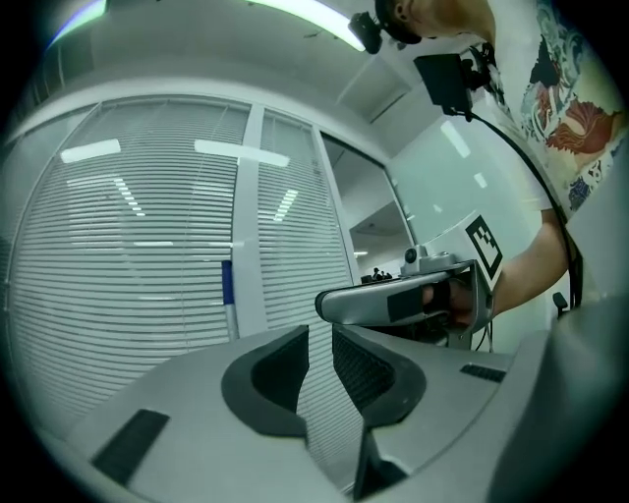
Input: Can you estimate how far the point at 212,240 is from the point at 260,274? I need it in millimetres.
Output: 201
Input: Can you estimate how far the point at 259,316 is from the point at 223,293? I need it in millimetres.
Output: 136
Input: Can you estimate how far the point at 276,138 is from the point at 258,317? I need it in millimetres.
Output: 960
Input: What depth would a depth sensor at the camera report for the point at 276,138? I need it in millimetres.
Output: 755
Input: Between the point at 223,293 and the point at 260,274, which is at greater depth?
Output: point at 260,274
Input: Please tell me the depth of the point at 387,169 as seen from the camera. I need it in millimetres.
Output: 1501
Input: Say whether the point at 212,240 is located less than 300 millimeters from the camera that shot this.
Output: no
